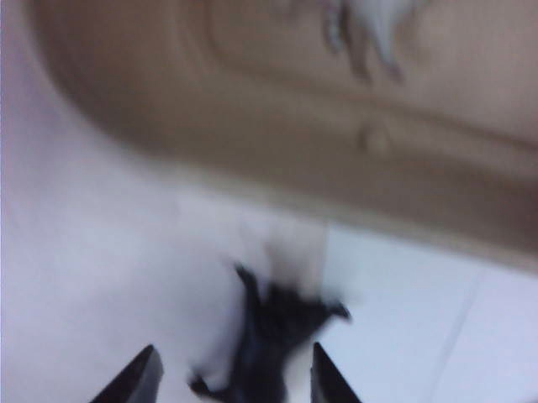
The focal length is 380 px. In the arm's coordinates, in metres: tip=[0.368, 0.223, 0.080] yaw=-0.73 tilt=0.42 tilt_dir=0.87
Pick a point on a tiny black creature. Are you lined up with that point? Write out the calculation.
Tiny black creature: pixel (281, 322)
Going straight down, the gripper lands at: (252, 283)
Error right in the image ≈ 0.011 m
Error up in the image ≈ -0.011 m
Image right, in the arm's axes = (cos(yaw), sin(yaw)) = (cos(-0.73), sin(-0.73)) = (0.745, -0.667)
Image up, in the arm's axes = (-sin(yaw), cos(yaw)) = (0.667, 0.745)
Move = error right × image right + error up × image up = 0.011 × (0.745, -0.667) + (-0.011) × (0.667, 0.745) = (0.001, -0.016) m
Goal = tip + move = (0.368, 0.223) + (0.001, -0.016) = (0.369, 0.207) m
Distance to move = √(0.001² + (-0.016)²) = 0.016 m
Lined up (within 0.02 m)? 0.016 < 0.02, so yes
